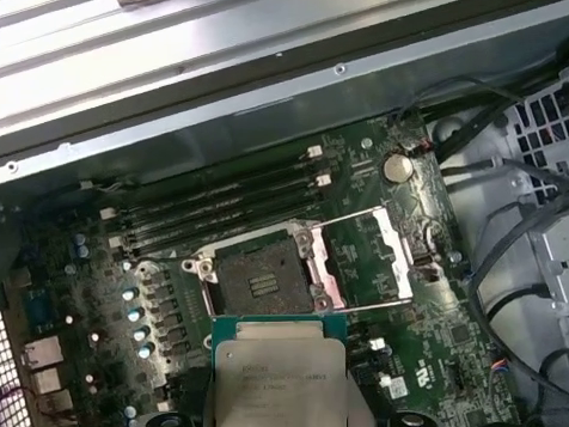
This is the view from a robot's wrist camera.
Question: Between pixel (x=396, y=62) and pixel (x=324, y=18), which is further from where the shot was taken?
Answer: pixel (x=324, y=18)

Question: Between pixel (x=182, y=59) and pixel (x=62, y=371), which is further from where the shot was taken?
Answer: pixel (x=182, y=59)

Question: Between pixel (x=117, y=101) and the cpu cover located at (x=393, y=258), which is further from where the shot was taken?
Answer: cpu cover located at (x=393, y=258)

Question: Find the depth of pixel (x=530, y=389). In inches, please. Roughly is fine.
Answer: 14

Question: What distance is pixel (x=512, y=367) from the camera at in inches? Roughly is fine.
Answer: 14

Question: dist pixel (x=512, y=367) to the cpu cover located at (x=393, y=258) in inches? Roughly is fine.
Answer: 5

